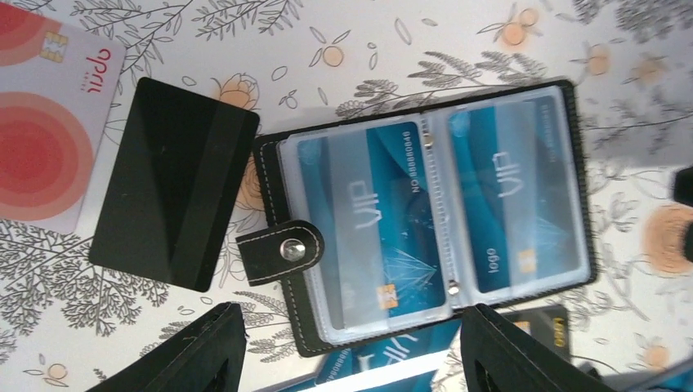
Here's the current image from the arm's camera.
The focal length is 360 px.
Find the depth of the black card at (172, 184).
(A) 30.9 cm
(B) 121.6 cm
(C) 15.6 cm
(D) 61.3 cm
C
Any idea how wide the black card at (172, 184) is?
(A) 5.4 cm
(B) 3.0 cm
A
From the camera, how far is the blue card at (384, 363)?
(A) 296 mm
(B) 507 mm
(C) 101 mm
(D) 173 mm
D
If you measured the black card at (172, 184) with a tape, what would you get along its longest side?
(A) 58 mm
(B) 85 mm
B
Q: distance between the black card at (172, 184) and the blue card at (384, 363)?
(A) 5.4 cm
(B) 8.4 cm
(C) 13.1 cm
C
